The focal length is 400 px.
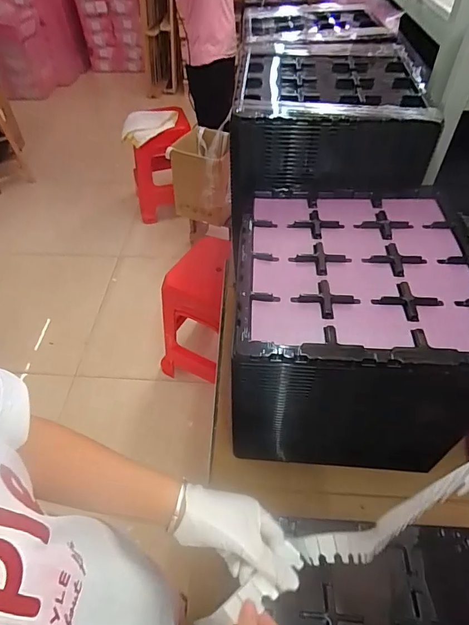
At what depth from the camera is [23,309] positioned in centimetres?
242.3

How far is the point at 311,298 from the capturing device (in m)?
0.531

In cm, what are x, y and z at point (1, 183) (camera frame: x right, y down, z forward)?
(-142.1, -78.4, 238.9)

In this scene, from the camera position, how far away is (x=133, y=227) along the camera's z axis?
2.304 m

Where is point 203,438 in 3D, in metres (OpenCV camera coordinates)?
(-0.122, 0.483, 1.504)

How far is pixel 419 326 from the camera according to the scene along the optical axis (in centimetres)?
50.1

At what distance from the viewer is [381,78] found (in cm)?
79.5

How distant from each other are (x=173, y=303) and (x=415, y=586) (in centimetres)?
100.9

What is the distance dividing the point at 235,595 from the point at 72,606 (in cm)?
20.0

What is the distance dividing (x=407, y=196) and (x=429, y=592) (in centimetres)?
56.7

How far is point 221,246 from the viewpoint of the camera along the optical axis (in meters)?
1.441

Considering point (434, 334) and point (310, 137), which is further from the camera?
point (310, 137)

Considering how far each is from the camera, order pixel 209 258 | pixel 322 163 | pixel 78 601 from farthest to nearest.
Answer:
pixel 209 258 > pixel 322 163 > pixel 78 601

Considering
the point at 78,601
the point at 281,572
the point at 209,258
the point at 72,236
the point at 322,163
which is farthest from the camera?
the point at 72,236

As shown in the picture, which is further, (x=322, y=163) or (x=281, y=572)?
(x=322, y=163)

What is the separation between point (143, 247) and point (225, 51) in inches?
40.00

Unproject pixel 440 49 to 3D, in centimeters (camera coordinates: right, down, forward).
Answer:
(39.3, -50.3, 80.0)

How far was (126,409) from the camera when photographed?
1587mm

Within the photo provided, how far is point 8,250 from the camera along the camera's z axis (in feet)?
7.632

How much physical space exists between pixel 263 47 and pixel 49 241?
6.177 feet

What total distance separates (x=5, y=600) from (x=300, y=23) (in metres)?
1.268

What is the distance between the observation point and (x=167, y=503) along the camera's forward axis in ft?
1.393

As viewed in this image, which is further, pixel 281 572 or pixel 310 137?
pixel 310 137
